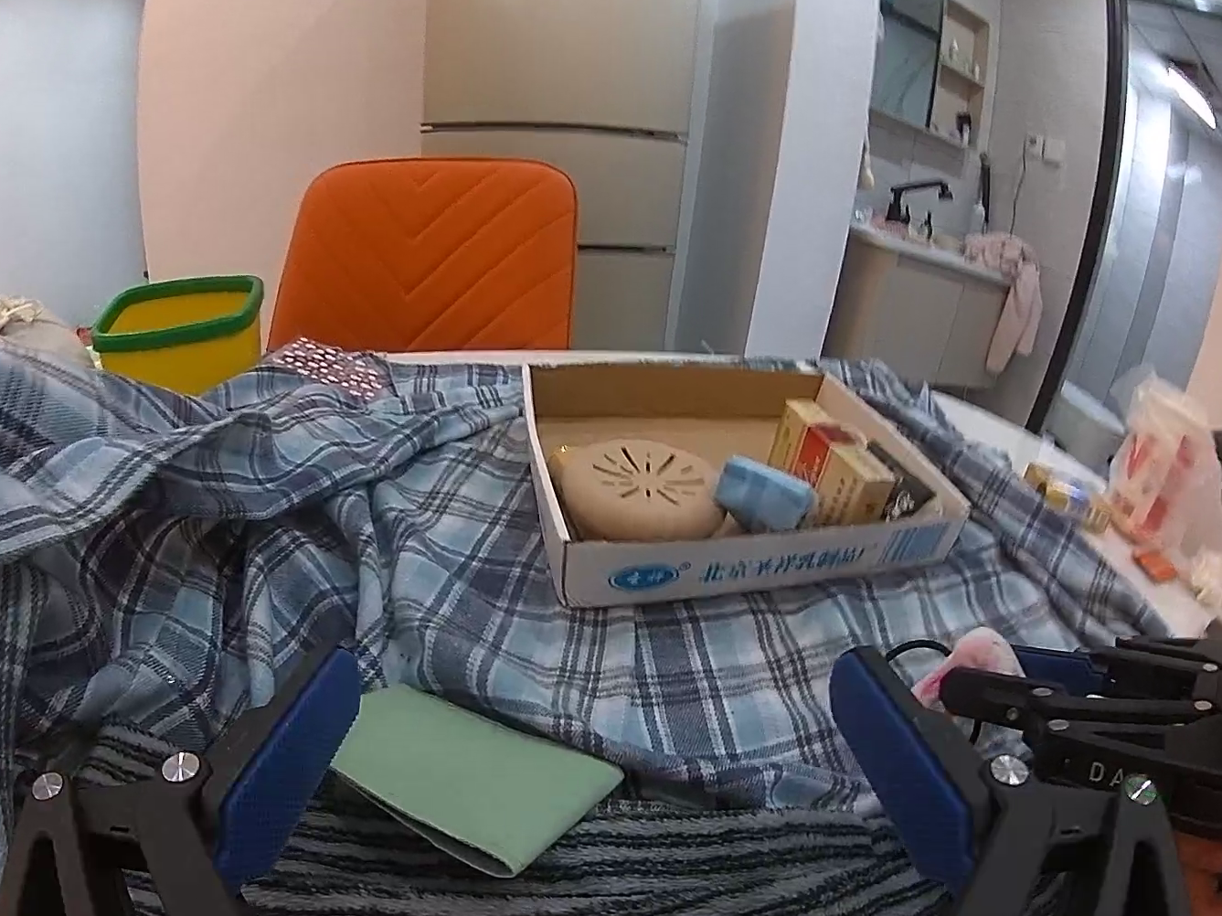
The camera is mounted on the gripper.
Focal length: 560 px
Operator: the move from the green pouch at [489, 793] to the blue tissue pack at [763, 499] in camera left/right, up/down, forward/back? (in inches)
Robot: right by 4.1, up by 3.1 and forward by 4.1
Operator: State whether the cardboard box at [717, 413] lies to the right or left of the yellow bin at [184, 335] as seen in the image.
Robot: right
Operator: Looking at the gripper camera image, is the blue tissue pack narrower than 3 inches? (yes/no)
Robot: Yes
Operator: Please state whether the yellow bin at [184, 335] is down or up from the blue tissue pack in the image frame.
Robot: up
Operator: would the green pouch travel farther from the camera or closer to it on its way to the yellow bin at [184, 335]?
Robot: farther
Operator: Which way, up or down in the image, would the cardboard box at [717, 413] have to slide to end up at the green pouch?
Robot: down
